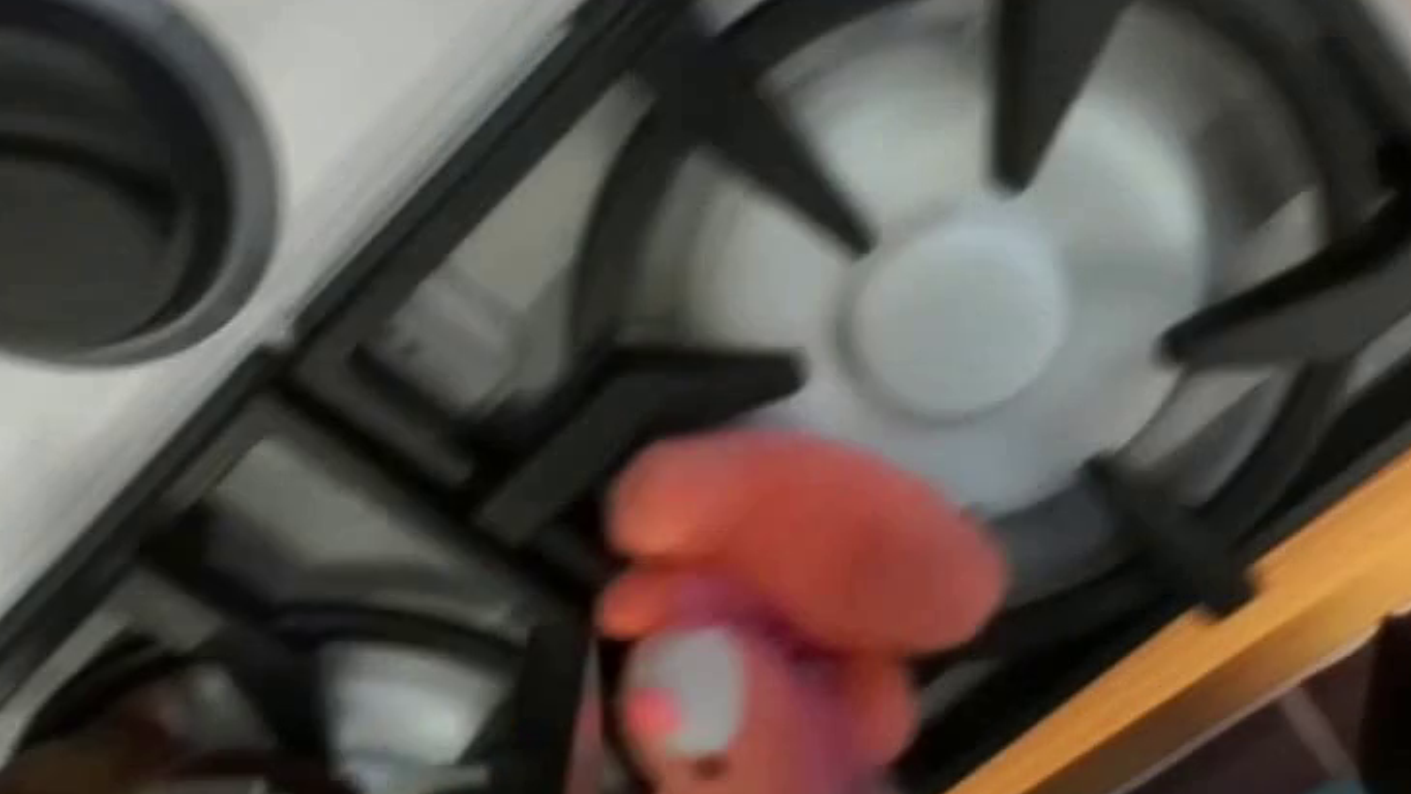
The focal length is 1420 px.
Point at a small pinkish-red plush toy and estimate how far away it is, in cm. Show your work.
Pixel: (813, 572)
Endpoints: (610, 588), (902, 746)
Span in pixels = sqrt((902 - 610)^2 + (746 - 588)^2) = 332 px
True span ≈ 5.0 cm
Distance = focal length * true span / span in pixels = 1420 * 5.0 / 332 = 21.4 cm
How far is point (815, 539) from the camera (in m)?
0.196
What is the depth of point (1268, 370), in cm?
21.1
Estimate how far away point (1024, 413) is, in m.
0.207
